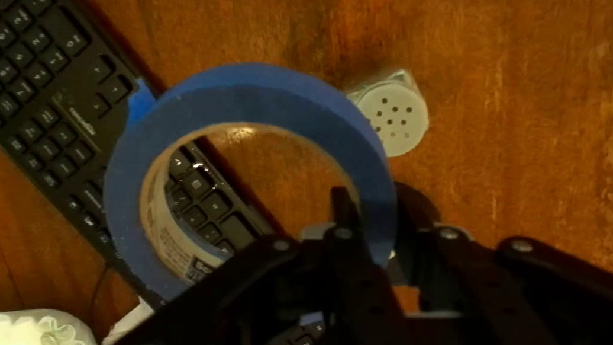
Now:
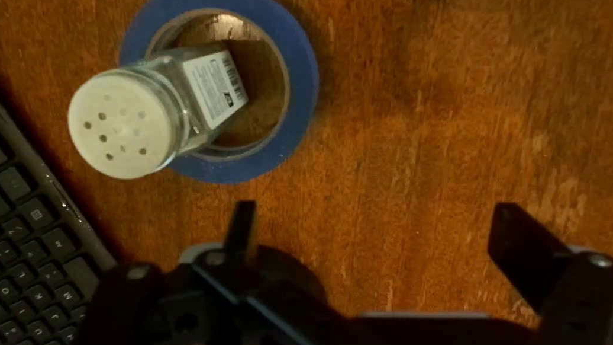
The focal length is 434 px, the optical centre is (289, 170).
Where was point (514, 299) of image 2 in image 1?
[601, 187]
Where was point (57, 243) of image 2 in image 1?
[214, 206]
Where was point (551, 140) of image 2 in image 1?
[611, 45]
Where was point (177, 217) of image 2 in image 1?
[307, 169]
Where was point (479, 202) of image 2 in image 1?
[559, 108]
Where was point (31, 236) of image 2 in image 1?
[191, 204]
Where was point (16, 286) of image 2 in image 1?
hidden
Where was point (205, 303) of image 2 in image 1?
on the gripper
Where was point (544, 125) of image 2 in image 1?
[604, 34]
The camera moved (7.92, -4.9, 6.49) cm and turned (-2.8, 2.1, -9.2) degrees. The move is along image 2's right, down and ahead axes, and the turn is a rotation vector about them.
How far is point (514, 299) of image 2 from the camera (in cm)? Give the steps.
In image 1: (601, 187)
Lens distortion: small
Corrected for the turn = (601, 187) rotated by (2.8, -2.1, 9.2) degrees = (572, 213)
Shift in y = 213 - 299 = -86 px
Pixels from centre = 213 - 170 = 43 px
Depth = (focal length × move down - pixels from centre × move ahead) / shift = (434 × (-4.9) - 43 × 6.49) / (-86) = (-2126.6 - 279.07) / (-86) = -2405.67 / (-86) = 28.0 cm
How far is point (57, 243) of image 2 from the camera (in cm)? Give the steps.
In image 1: (214, 206)
Lens distortion: small
Corrected for the turn = (214, 206) rotated by (2.8, -2.1, 9.2) degrees = (195, 171)
Shift in x = 195 - 57 = 138 px
Pixels from centre = 195 - 289 = -94 px
Depth = (focal length × move right - pixels from centre × move ahead) / shift = (434 × 7.92 - (-94) × 6.49) / 138 = (3437.28 - (-610.06)) / 138 = 4047.34 / 138 = 29.3 cm
